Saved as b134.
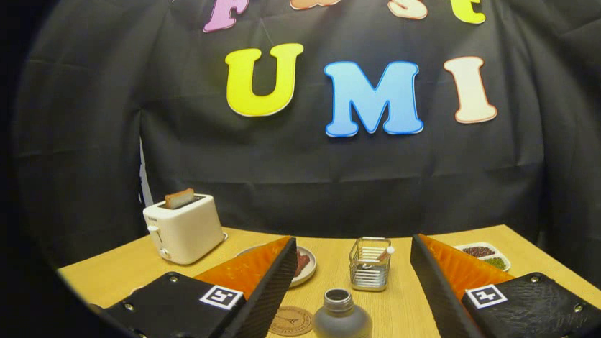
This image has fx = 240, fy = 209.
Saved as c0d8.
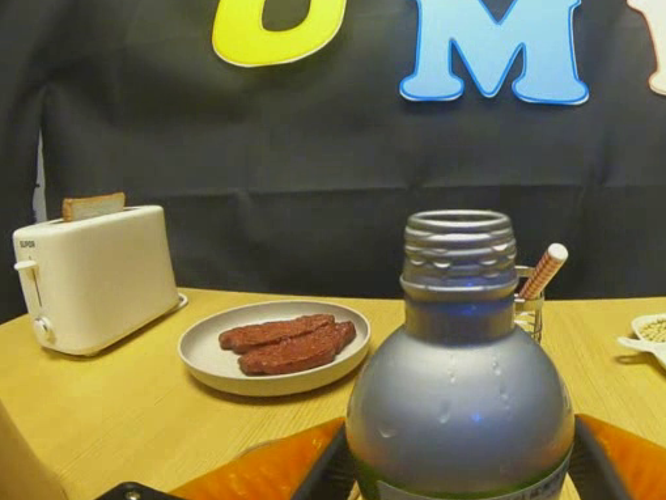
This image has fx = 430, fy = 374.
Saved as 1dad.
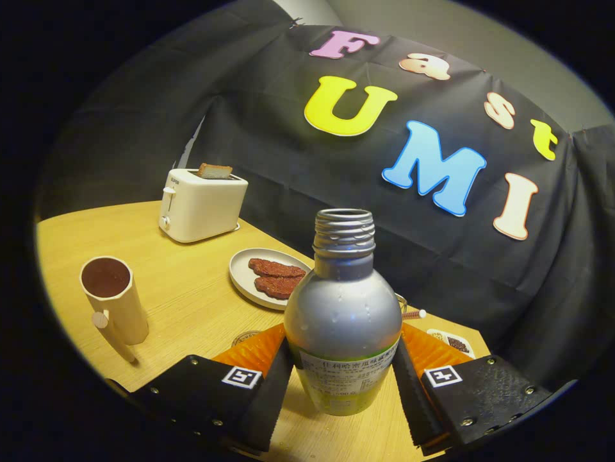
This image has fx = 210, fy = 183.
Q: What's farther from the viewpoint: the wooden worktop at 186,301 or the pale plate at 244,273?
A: the pale plate
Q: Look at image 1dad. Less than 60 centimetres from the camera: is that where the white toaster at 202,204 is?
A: yes
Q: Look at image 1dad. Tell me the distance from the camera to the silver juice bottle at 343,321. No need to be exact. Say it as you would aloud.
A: eight centimetres
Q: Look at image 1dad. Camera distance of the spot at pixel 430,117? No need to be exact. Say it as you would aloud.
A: fifty-six centimetres
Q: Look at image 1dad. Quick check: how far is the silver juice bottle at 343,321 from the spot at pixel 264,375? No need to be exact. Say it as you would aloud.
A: five centimetres
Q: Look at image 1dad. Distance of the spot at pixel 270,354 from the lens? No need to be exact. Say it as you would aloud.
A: nine centimetres
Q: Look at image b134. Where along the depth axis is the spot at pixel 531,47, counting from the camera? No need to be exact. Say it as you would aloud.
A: forty-five centimetres
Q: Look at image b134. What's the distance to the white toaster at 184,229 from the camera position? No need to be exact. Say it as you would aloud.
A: fifty-two centimetres
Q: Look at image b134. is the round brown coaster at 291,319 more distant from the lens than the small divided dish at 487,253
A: no
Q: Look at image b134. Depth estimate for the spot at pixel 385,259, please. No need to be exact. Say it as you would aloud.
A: forty-one centimetres
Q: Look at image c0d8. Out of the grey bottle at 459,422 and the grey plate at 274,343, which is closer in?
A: the grey bottle
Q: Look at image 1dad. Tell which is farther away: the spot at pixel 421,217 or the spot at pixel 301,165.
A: the spot at pixel 301,165
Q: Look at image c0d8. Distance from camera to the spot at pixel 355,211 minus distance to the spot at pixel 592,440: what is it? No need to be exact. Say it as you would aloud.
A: sixty-one centimetres
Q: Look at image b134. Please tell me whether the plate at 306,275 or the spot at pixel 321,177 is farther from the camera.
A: the spot at pixel 321,177
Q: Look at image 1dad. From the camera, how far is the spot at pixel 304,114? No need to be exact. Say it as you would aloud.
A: sixty-nine centimetres
